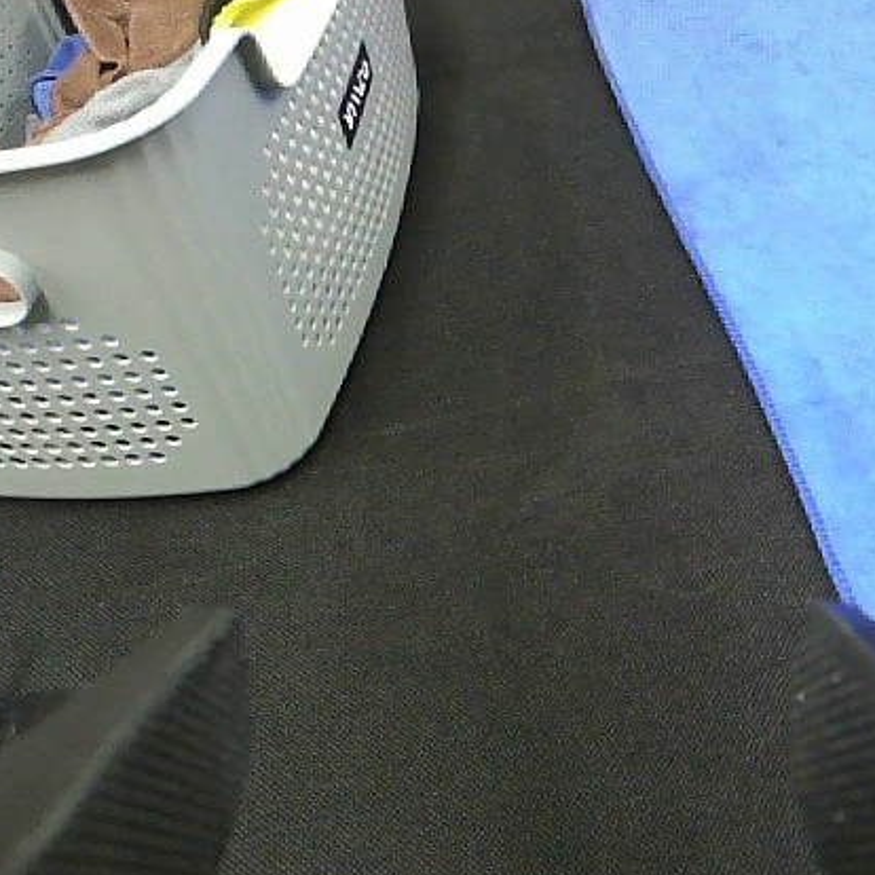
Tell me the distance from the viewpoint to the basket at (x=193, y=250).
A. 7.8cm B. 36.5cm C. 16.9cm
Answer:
B.
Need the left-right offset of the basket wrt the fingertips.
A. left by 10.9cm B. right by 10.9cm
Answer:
A.
